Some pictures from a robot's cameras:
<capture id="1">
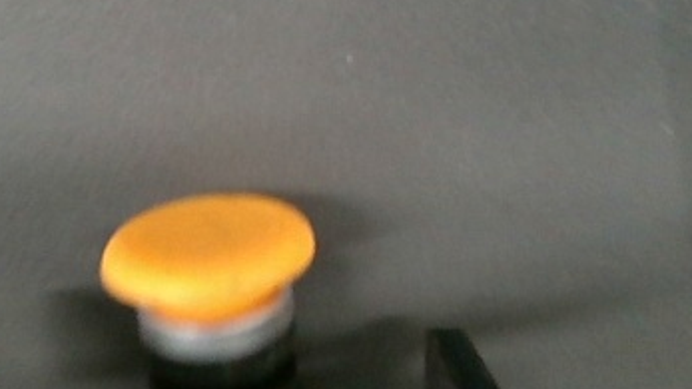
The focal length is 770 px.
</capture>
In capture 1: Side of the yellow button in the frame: left.
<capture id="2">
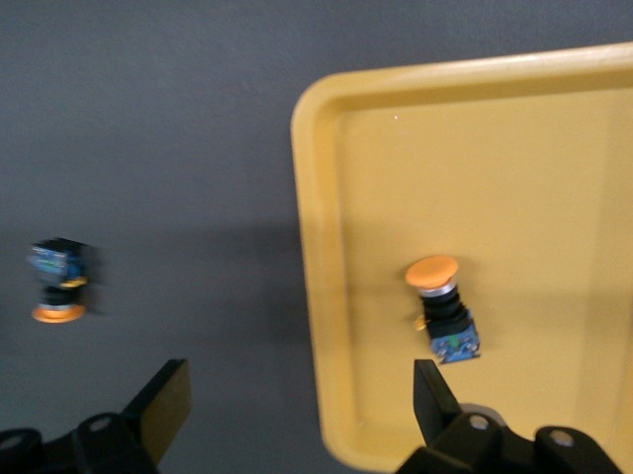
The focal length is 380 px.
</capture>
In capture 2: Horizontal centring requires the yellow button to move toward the left.
